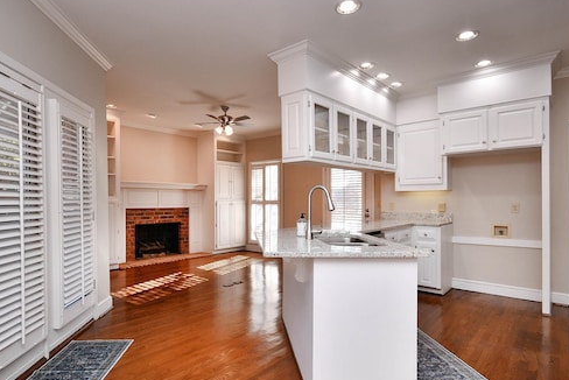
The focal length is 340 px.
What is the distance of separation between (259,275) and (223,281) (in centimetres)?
61

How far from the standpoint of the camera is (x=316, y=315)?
77.8 inches

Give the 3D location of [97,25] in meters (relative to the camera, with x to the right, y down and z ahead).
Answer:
(-1.54, -1.36, 2.72)

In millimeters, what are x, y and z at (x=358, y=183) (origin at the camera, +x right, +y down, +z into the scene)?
(1166, -98, 5607)

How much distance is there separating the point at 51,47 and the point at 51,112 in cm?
52

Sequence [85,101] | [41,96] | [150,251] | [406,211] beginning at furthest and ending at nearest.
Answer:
[150,251] > [406,211] > [85,101] > [41,96]

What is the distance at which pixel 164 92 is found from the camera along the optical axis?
446 cm

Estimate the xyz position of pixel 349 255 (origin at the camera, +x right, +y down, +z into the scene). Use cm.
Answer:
(36, 37, 195)

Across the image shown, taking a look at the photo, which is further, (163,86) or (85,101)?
(163,86)

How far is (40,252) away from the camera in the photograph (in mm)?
2255

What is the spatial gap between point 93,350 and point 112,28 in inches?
103

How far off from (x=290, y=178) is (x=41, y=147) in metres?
5.09

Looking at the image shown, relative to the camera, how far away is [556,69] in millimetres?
3891

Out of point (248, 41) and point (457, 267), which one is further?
point (457, 267)

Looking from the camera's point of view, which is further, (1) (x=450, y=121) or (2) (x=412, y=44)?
(1) (x=450, y=121)

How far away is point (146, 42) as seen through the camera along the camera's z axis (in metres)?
3.05

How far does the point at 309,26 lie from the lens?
2.88 meters

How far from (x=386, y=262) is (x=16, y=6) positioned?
2.86 metres

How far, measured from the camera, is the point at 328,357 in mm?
1967

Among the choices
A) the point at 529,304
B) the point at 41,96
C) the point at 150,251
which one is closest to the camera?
the point at 41,96

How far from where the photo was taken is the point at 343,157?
12.5 feet

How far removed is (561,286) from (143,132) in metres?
6.57

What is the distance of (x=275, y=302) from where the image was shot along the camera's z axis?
3824 millimetres
